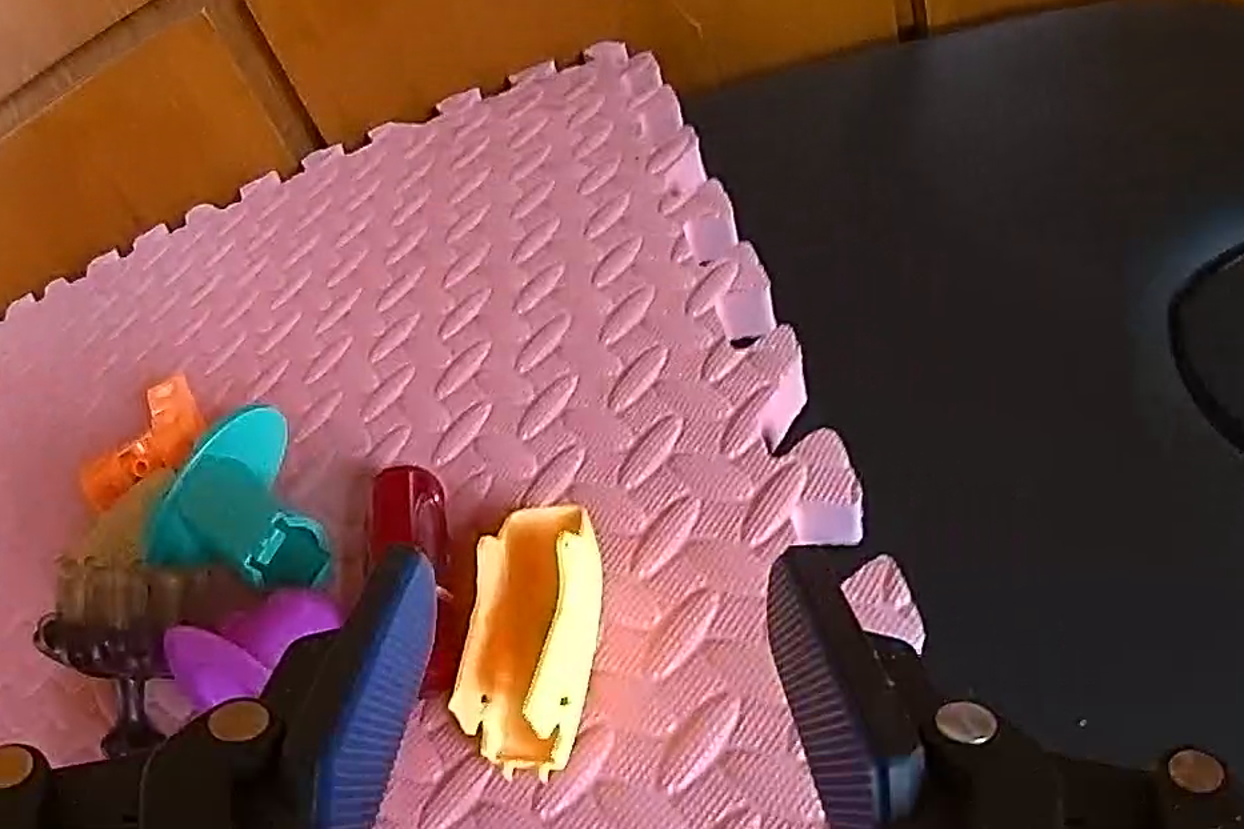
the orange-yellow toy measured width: 34 millimeters
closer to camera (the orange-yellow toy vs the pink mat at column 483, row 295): the orange-yellow toy
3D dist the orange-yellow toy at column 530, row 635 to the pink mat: 167 millimeters
